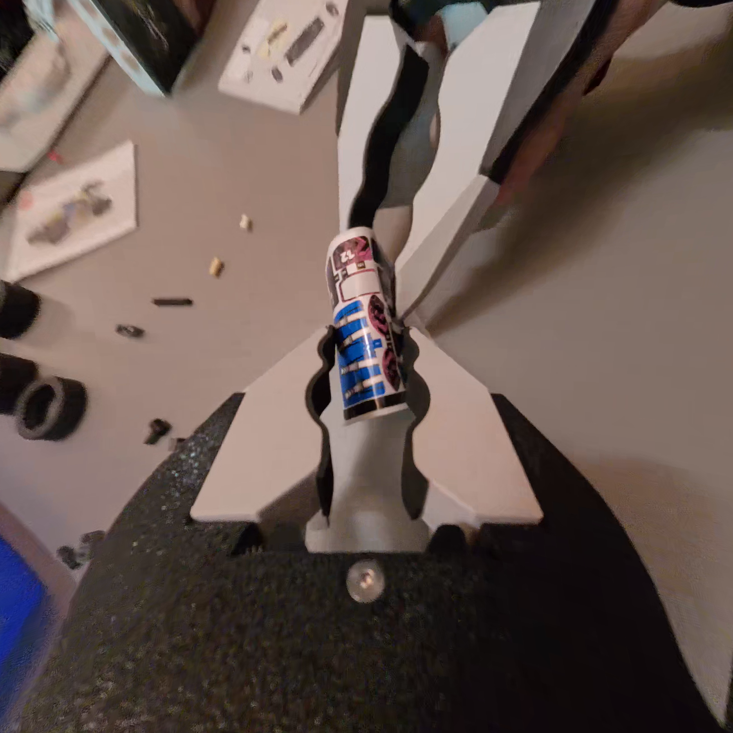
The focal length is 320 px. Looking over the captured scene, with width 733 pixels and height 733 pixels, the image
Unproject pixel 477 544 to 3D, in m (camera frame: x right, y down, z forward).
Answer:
(0.023, 0.036, 0.064)

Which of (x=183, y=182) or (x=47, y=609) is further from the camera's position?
(x=183, y=182)

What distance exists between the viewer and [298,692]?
40mm

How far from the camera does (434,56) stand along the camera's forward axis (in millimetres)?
126

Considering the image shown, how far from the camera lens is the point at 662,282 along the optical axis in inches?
5.67

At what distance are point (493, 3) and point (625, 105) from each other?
13.8 centimetres

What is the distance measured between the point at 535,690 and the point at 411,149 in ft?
0.577

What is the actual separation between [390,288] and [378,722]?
12.7 cm

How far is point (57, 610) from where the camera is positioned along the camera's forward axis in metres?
0.182

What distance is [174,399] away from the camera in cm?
20.1

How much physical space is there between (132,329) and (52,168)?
254mm

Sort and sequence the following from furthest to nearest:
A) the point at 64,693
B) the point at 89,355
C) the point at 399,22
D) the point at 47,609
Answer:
the point at 89,355, the point at 47,609, the point at 399,22, the point at 64,693

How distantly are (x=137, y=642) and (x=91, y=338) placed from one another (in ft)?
0.870

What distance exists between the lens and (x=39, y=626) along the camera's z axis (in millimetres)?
182

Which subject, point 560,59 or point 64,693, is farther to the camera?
point 560,59

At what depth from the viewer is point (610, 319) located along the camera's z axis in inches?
5.74

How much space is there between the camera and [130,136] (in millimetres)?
296

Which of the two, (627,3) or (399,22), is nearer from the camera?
(627,3)

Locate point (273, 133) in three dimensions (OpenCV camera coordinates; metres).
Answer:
(-0.072, -0.181, 0.244)

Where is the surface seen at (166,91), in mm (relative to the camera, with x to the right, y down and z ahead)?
(-183, -252, 287)

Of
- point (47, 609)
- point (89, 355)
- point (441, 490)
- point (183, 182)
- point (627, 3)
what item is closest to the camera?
point (441, 490)

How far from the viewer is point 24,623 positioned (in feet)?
0.596

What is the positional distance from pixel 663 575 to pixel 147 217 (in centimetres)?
37.8
